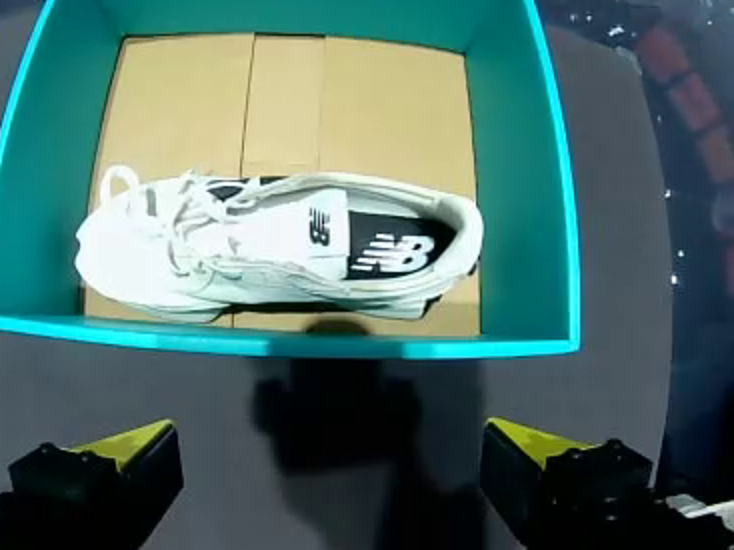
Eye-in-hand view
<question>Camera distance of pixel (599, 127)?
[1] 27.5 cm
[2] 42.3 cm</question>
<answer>2</answer>
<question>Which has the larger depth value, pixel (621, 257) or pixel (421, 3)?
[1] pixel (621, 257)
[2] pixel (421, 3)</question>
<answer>1</answer>
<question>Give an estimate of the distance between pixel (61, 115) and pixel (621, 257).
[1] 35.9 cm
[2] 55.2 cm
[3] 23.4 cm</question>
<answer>2</answer>
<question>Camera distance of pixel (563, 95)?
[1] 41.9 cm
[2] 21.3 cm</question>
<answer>1</answer>
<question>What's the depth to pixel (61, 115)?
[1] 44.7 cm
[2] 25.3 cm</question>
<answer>2</answer>
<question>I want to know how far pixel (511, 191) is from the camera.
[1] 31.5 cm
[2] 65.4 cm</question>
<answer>1</answer>
